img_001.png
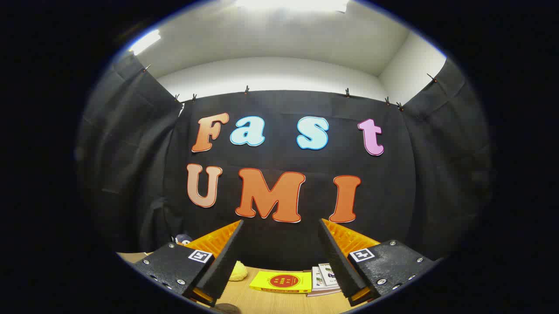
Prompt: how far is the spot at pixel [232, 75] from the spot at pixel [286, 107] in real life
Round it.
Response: I get 52 in.

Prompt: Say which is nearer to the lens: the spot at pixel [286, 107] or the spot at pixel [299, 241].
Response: The spot at pixel [299, 241] is nearer the lens.

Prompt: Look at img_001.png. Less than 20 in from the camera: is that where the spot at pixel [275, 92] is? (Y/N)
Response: N.

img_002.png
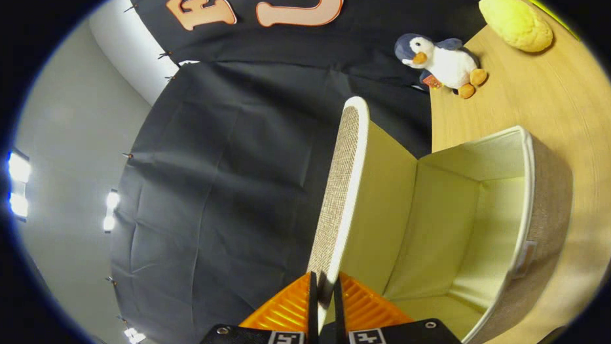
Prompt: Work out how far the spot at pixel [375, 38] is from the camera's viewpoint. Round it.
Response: About 25 in from the camera.

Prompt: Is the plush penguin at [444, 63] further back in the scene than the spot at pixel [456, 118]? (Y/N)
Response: N.

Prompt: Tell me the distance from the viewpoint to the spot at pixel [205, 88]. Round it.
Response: The camera is 40 in from the spot at pixel [205, 88].

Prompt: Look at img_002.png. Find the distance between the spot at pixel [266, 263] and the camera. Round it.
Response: It's 31 in away.

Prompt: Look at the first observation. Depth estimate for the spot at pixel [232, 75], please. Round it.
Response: About 61 in from the camera.

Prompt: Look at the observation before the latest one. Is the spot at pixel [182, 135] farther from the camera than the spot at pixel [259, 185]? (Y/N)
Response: Y.

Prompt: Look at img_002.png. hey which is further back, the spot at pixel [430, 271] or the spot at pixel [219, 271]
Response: The spot at pixel [219, 271] is farther.

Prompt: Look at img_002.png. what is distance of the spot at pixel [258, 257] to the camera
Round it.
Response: 31 in or so.

